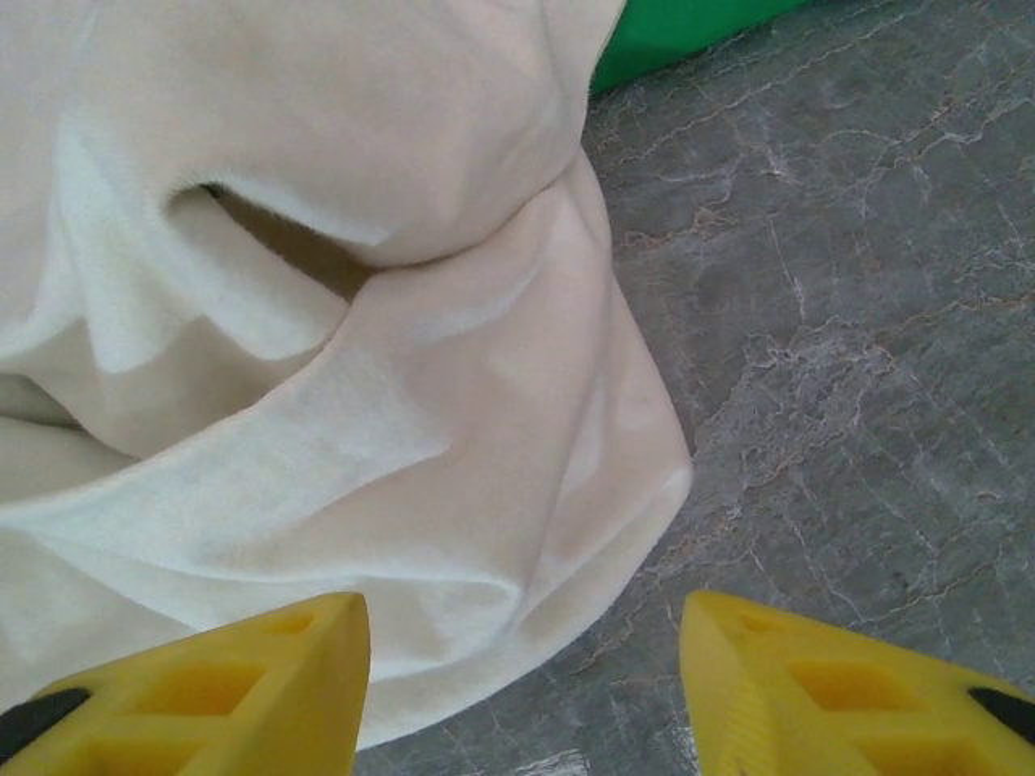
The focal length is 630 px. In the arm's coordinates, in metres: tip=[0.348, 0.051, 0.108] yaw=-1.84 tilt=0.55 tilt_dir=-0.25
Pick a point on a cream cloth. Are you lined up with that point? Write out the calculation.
Cream cloth: pixel (447, 440)
Where the gripper would land: (529, 559)
Error right in the image ≈ -0.018 m
Error up in the image ≈ 0.027 m
Image right, in the arm's axes = (cos(yaw), sin(yaw)) = (cos(-1.84), sin(-1.84)) = (-0.266, -0.964)
Image up, in the arm's axes = (-sin(yaw), cos(yaw)) = (0.964, -0.266)
Move = error right × image right + error up × image up = -0.018 × (-0.266, -0.964) + 0.027 × (0.964, -0.266) = (0.031, 0.010) m
Target = tip + move = (0.348, 0.051) + (0.031, 0.010) = (0.379, 0.061) m
Length of the move = √(0.031² + 0.010²) = 0.033 m
Lined up (within 0.02 m)? 0.033 ≥ 0.02, so no
